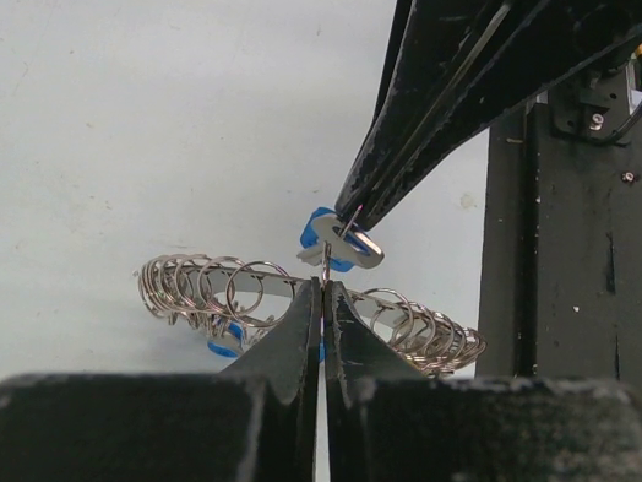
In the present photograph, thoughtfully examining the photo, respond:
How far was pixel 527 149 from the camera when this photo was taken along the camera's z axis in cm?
41.8

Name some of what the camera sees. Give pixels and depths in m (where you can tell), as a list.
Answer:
- blue-tagged key (339,244): 0.153 m
- keyring (195,290)

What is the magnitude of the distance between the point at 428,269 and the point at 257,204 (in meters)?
0.139

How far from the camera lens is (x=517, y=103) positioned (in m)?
0.102

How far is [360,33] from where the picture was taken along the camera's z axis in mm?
440

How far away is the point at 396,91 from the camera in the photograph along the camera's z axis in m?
0.110

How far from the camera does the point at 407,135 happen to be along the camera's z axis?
11.7 cm

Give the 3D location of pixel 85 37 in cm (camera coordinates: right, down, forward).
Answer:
(-20.5, -17.7, 41.3)

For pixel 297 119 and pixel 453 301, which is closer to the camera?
pixel 453 301

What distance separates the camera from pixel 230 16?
0.435 metres

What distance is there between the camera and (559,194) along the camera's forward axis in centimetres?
39.1

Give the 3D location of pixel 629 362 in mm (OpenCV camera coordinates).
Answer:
(224, 88, 343)

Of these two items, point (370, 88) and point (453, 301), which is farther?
point (370, 88)

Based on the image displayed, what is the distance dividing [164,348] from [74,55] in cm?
26.6

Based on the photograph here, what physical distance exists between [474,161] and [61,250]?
329 millimetres

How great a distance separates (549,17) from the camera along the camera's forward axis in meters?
0.089

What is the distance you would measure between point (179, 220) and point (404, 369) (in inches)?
11.93

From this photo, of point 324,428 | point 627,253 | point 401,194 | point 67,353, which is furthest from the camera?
point 627,253
